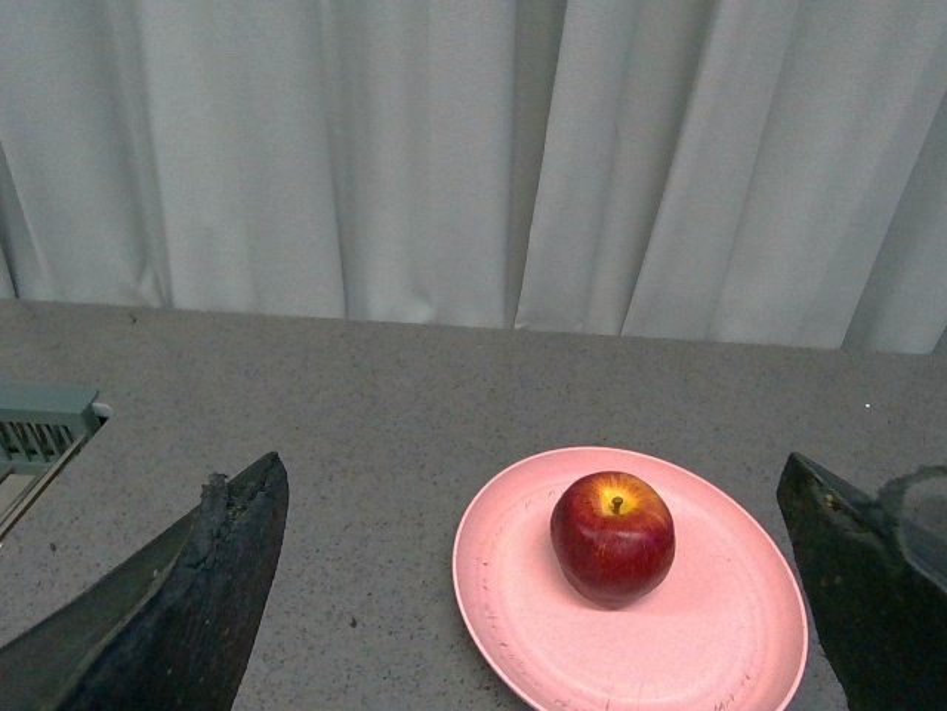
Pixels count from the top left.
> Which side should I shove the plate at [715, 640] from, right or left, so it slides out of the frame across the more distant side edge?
Right
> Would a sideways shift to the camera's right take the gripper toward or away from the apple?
Toward
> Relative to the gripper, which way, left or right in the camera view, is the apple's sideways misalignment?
Right
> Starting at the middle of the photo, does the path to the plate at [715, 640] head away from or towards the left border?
Away from
